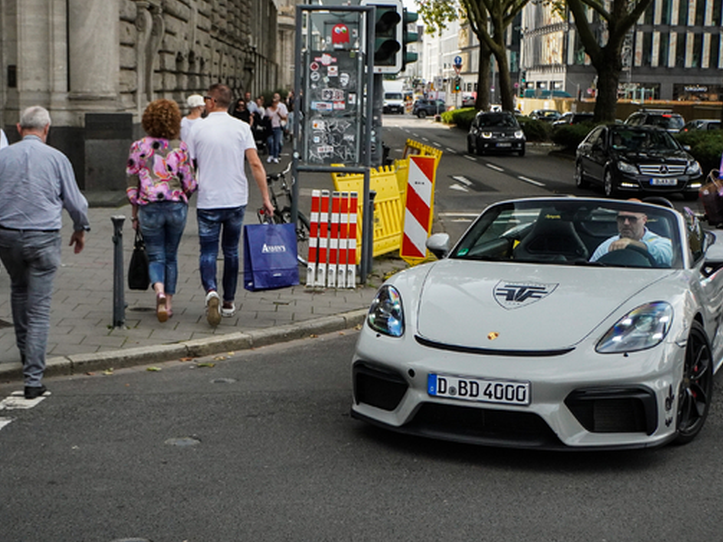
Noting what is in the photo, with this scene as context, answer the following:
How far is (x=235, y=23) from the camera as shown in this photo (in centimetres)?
4525

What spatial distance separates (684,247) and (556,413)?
1899 millimetres

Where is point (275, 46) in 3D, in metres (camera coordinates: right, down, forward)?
(-6.08, -15.81, 77.79)

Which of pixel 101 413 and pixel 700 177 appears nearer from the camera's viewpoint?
pixel 101 413

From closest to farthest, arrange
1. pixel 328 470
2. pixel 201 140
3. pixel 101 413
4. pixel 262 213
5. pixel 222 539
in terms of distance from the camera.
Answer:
pixel 222 539
pixel 328 470
pixel 101 413
pixel 201 140
pixel 262 213

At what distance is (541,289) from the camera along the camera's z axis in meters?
5.98

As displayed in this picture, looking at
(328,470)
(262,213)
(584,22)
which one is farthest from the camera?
(584,22)

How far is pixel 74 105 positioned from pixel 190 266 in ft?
27.6

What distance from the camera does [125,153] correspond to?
748 inches

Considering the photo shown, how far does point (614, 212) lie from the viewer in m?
6.91

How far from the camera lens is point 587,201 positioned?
7.07 metres

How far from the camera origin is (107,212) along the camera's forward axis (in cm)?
1682

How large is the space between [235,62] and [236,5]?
2.40 metres

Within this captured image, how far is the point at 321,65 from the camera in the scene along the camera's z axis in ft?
35.8

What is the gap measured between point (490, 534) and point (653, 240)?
2.78 metres

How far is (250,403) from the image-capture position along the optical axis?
670cm

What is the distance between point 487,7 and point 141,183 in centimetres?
4582

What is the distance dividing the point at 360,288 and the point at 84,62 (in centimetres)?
1022

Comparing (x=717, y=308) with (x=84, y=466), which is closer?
(x=84, y=466)

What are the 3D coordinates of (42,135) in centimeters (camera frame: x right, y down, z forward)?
(-202, -86, 698)

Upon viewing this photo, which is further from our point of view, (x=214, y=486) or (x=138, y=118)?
(x=138, y=118)

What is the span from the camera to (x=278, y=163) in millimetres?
32159

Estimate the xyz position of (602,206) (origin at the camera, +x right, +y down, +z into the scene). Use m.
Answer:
(1.52, -0.41, 6.97)
